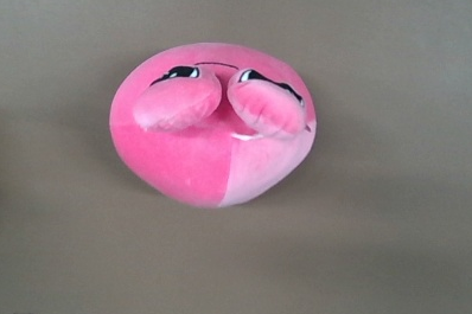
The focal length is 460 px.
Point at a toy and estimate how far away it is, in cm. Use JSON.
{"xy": [208, 152], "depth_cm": 35.2}
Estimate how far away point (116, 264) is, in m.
0.522
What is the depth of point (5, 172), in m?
0.503
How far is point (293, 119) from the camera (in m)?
0.302
